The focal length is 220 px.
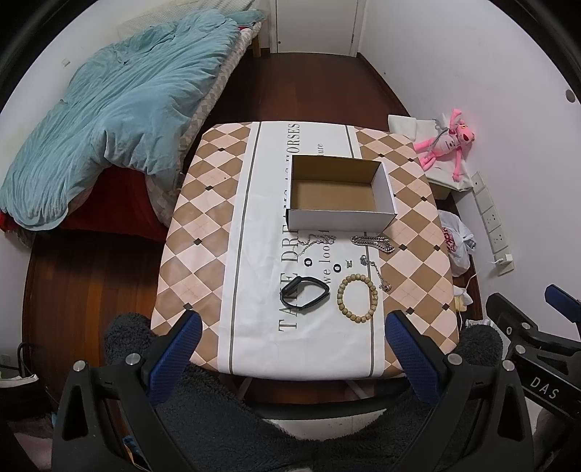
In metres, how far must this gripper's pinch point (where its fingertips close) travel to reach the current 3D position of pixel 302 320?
0.224

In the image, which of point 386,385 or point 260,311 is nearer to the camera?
point 260,311

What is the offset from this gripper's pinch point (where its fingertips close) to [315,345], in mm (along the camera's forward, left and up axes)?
(193, -36, -119)

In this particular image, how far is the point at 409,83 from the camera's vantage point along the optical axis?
1024 mm

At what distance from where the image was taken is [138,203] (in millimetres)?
509

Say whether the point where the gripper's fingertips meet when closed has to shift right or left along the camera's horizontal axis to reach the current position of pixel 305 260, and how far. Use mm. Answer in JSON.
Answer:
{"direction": "right", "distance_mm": 24}

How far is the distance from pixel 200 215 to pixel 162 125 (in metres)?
0.248

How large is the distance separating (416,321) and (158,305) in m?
0.457

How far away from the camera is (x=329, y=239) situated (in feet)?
1.285

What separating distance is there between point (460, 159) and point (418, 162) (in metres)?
0.526

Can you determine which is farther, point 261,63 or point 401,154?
point 261,63

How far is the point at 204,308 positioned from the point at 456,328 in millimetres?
467

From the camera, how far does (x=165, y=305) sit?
337 mm

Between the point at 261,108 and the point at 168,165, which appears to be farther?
the point at 261,108

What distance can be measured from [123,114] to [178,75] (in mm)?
239

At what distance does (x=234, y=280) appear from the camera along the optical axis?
0.361m

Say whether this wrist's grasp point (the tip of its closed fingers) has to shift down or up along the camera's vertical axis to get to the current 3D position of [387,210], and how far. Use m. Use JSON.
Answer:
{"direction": "up", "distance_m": 0.099}

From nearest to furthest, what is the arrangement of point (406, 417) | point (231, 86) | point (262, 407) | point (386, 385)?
point (406, 417), point (262, 407), point (386, 385), point (231, 86)

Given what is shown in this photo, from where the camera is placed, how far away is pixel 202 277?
1.185 feet

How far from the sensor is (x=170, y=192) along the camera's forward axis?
496 mm

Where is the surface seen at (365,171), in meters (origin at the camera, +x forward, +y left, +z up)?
(0.406, -0.144, 0.149)

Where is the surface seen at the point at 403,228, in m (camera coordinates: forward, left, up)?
(0.403, -0.221, 0.037)

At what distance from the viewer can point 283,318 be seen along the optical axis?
13.35 inches

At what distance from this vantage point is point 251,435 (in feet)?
0.762

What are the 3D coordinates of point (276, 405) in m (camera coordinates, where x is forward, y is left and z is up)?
(0.328, 0.027, -0.285)

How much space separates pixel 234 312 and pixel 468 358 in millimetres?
441

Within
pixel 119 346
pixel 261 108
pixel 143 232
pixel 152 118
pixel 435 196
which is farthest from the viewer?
pixel 261 108
